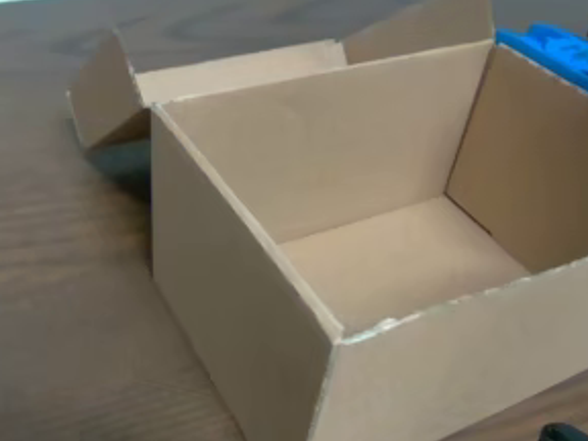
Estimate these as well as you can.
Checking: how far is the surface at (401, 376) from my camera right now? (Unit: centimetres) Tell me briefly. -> From the lens, the surface at (401, 376) is about 21.7cm away.
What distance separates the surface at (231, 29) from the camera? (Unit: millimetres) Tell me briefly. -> From where the picture was taken, the surface at (231, 29) is about 562mm away.
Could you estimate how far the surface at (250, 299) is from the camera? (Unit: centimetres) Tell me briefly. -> From where the picture was taken, the surface at (250, 299) is about 22.4cm away.
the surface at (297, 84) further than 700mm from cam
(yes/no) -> no
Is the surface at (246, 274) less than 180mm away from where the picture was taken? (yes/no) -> no
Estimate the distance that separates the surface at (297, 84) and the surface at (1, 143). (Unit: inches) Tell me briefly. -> The surface at (297, 84) and the surface at (1, 143) are 8.1in apart.
